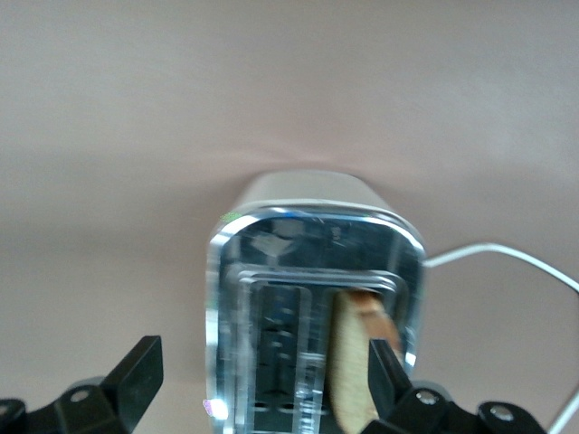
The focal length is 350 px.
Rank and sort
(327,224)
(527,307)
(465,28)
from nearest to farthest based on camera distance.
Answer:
(327,224) < (465,28) < (527,307)

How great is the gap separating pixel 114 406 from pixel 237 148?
0.313 meters

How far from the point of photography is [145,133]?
388mm

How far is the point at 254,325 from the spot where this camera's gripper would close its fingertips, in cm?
9.1

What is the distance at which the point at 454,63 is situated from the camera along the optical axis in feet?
1.205

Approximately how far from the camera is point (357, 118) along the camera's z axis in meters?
0.383

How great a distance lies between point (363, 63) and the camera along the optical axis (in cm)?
36.8

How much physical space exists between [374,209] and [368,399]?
0.400 ft

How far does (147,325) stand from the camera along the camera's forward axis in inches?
17.90

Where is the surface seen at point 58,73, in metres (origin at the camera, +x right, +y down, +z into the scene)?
(-0.250, -0.155, 0.371)

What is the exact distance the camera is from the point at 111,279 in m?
0.437

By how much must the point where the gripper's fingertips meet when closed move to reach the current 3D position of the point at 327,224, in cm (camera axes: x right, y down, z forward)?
(3.4, -5.6, 6.3)

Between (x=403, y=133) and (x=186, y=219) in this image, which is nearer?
(x=403, y=133)

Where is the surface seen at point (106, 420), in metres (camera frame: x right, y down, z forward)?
(-0.049, 0.054, 0.092)

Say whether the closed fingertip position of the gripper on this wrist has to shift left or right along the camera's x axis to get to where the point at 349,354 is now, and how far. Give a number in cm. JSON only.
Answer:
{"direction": "right", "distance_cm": 5.0}

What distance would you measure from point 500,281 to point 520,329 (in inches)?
3.07

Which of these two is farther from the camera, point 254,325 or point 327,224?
point 254,325

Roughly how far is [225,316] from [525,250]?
1.231ft

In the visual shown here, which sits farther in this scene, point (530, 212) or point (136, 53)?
point (530, 212)

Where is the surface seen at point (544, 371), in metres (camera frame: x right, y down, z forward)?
(0.341, 0.206, 0.468)

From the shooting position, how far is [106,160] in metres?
0.396

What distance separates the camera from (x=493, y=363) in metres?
0.465

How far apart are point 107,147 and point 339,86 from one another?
26.8cm

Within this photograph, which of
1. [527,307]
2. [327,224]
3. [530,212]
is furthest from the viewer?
[527,307]

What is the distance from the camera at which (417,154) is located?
0.393m

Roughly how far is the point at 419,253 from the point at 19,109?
43.7 cm

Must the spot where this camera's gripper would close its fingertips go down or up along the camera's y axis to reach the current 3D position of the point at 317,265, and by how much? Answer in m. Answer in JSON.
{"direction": "up", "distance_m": 0.029}
